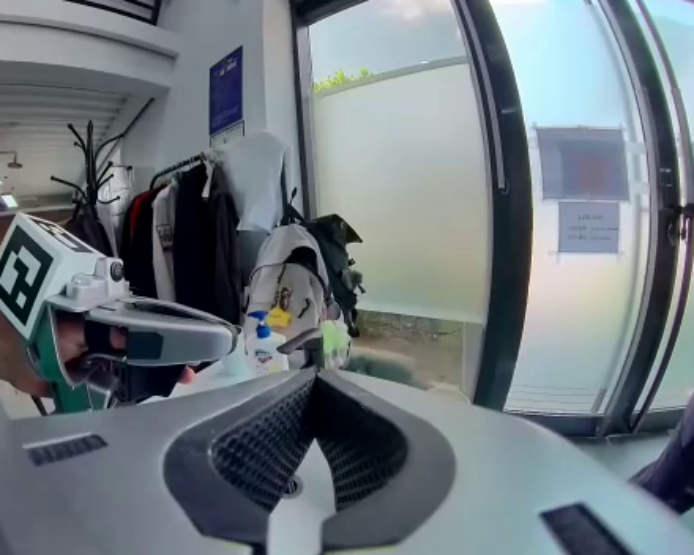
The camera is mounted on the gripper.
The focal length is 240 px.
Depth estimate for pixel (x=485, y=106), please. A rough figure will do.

approximately 757 millimeters

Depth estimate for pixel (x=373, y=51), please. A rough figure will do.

approximately 940 millimeters

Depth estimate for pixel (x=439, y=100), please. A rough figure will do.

approximately 901 millimeters

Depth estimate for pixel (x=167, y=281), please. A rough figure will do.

approximately 825 millimeters

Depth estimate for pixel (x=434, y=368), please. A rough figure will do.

approximately 1291 millimeters

